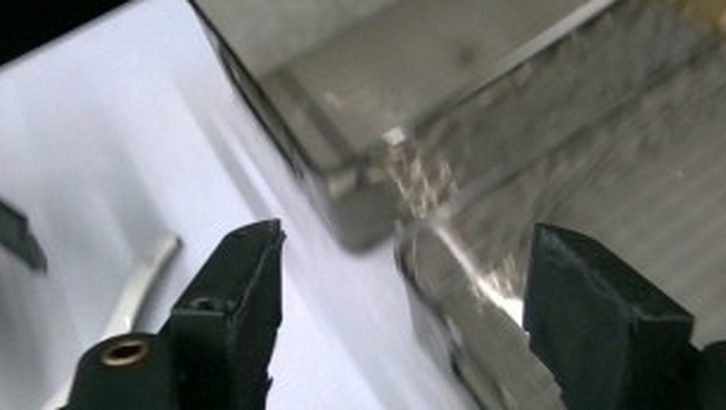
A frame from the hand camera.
Work out how far pixel (670, 368) is from the camera's viewpoint. Reply in plain English.
=> The depth is 2.8 inches.
Estimate the camera's range to pixel (523, 347). Reply in plain English.
=> Depth: 8.8 inches.
From where this photo was taken, how far away is pixel (5, 145)? Reply in plain English.
=> Estimated at 13.4 inches.
